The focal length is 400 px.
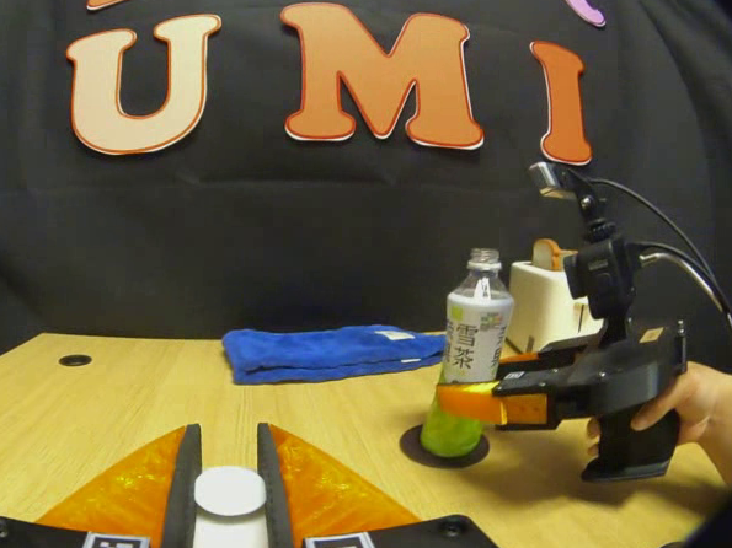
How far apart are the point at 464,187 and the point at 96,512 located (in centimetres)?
76.5

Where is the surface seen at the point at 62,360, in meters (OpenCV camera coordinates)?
(-0.475, 0.173, 0.482)

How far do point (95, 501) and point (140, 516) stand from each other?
0.01 metres

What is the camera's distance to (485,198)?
744 millimetres

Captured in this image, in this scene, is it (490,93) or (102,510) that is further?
(490,93)

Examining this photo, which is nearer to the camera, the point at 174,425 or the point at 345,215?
the point at 174,425

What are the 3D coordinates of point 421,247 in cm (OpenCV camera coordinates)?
(10.7, -5.4, 74.1)

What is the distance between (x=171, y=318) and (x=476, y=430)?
0.56 metres

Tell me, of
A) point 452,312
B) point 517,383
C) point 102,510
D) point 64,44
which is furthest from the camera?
point 64,44

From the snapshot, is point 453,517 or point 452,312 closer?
point 453,517

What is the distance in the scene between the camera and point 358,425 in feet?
1.44

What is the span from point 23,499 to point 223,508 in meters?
0.28

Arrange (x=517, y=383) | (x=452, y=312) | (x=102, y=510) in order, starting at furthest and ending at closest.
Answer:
(x=452, y=312), (x=517, y=383), (x=102, y=510)

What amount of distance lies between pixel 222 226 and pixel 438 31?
25.55 inches

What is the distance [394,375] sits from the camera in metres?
0.59

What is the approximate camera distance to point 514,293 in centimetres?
72.8

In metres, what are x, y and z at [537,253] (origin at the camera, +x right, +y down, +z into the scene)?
(0.335, -0.038, 0.707)

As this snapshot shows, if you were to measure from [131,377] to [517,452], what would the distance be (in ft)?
1.72

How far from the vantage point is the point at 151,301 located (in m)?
0.64

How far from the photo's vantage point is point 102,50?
0.53 m

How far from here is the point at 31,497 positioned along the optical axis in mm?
187

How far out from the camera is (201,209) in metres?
0.64

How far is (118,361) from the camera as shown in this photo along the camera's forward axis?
0.53 meters
